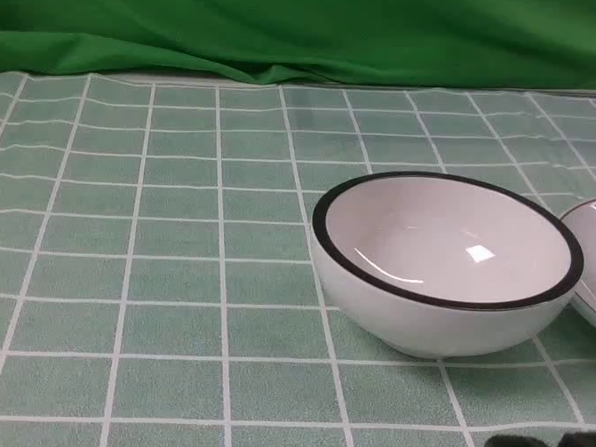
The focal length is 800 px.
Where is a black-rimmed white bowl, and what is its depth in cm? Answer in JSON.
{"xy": [448, 260], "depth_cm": 36.9}
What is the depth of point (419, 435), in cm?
31.4
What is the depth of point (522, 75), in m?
0.63
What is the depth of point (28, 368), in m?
0.33
